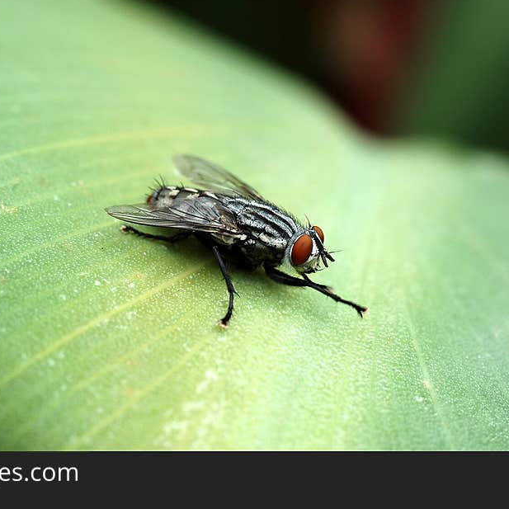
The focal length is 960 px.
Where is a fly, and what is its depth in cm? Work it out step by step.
Pixel: (234, 227)
Edge pixels: (108, 207), (365, 308)
Span in the image = sqrt((365 - 108)**2 + (308 - 207)**2) = 276 px
Physical span ~ 1.4 cm
Distance = focal length * physical span / span in the image = 960 * 1.4 / 276 = 4.9 cm
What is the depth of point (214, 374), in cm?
3.9
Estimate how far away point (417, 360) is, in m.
0.04
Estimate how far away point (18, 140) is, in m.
0.05
